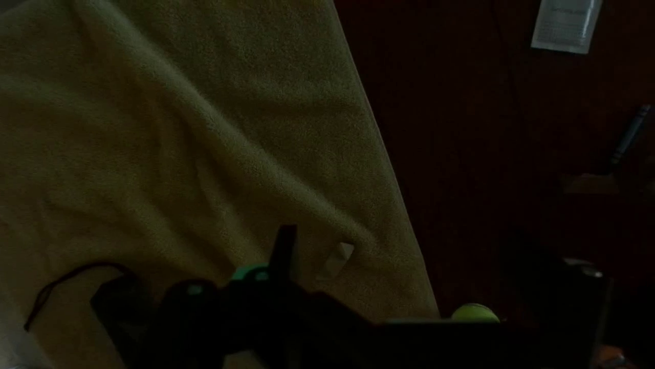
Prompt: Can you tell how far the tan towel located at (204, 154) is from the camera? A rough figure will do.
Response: Roughly 483 millimetres

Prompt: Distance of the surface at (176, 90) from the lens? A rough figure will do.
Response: Roughly 453 millimetres

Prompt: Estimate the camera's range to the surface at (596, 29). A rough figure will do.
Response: Roughly 413 millimetres

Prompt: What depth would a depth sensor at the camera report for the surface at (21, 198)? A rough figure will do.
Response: Roughly 522 millimetres

